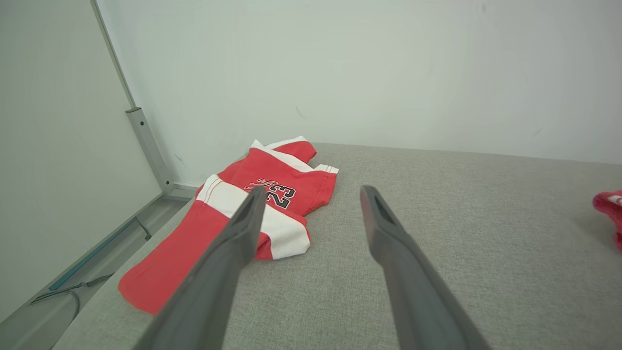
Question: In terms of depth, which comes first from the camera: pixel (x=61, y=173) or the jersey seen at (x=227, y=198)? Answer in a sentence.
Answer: The jersey seen at (x=227, y=198) is closer to the camera.

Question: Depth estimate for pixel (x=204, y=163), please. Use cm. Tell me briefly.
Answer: Depth: 78.0 cm.

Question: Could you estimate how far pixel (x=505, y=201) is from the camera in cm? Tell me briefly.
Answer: Maybe 27.1 cm.

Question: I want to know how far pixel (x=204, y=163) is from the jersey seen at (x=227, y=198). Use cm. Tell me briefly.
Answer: Just about 58.3 cm.

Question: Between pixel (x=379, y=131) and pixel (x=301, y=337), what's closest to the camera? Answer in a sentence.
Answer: Pixel (x=301, y=337) is closest.

